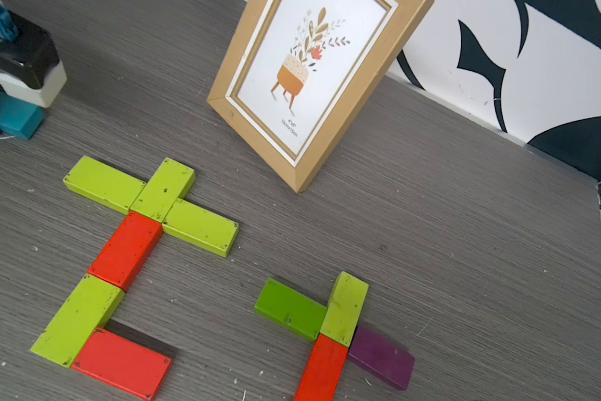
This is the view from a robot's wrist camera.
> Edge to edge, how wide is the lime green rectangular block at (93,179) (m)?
0.033 meters
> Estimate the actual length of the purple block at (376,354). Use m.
0.060 meters
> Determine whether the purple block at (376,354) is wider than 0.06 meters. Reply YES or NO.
NO
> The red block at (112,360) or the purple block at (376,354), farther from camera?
the purple block
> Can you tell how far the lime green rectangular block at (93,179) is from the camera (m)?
0.286 meters
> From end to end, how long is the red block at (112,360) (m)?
0.061 meters
